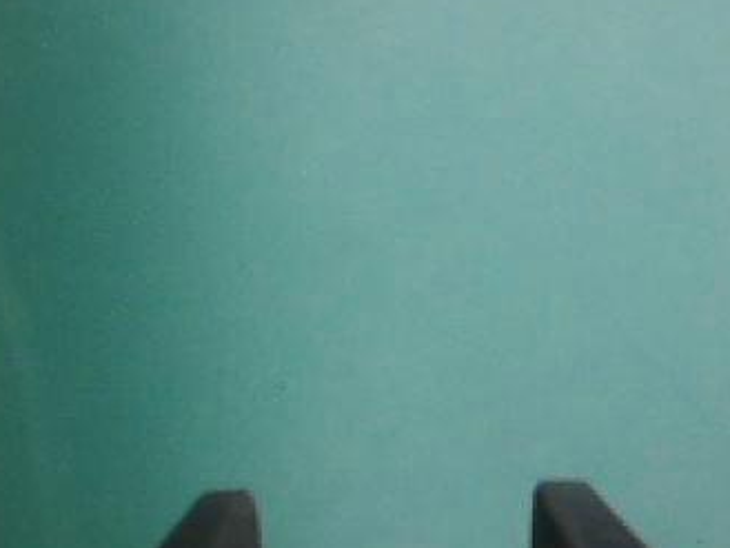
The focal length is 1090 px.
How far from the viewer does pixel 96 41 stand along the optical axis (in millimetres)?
434

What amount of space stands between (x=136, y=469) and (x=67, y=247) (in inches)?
3.43

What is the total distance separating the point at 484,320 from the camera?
14.98 inches

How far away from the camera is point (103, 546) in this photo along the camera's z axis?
325 mm

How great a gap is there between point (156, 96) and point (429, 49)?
0.11m

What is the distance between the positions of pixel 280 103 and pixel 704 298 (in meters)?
0.17

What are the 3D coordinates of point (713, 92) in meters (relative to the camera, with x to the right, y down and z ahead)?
(0.144, -0.075, 0.451)

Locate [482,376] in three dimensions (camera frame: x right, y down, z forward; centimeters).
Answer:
(4.0, 3.4, 36.8)

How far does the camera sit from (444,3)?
46.4 cm

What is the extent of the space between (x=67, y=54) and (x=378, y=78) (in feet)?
0.40

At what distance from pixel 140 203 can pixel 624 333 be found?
0.583 ft

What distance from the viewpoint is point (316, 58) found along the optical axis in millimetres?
440

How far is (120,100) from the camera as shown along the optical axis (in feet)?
1.37

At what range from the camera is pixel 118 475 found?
13.28 inches

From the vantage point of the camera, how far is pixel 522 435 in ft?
1.17

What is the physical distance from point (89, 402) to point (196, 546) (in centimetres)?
25.9

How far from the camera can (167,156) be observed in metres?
0.41

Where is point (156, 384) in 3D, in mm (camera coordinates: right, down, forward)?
(-67, 36, 355)
